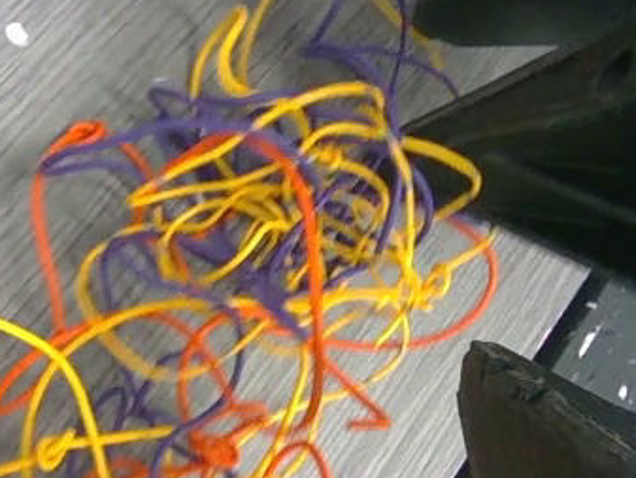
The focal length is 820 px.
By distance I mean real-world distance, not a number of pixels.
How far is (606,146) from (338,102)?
0.082 metres

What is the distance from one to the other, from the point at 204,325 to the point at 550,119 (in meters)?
0.100

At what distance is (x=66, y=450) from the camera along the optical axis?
0.642ft

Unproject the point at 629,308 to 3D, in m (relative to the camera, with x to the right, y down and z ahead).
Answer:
(0.114, 0.026, 0.315)

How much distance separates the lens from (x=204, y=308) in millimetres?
210

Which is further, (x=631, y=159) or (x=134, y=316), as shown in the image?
(x=134, y=316)

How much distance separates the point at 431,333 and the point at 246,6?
115 millimetres

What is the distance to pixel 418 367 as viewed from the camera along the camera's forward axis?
0.854 feet

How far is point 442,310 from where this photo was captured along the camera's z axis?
0.868ft

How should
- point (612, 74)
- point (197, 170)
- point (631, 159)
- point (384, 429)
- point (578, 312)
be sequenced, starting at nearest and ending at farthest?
1. point (612, 74)
2. point (631, 159)
3. point (197, 170)
4. point (384, 429)
5. point (578, 312)

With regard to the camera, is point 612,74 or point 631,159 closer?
point 612,74

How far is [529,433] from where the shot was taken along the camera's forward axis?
116 millimetres

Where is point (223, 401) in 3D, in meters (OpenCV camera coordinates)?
(-0.026, 0.044, 0.218)

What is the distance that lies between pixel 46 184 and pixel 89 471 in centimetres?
7.3

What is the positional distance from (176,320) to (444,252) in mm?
94

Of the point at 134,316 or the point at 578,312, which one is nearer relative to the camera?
the point at 134,316

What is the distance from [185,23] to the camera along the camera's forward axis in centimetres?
21.1

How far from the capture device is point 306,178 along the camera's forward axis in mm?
196

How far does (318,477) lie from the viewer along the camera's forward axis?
0.785ft

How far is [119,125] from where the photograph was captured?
202mm

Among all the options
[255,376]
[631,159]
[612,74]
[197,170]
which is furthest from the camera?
[255,376]

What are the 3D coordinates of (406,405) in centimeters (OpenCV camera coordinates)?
(2.7, 5.2, 25.8)

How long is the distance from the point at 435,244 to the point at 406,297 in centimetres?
2.0
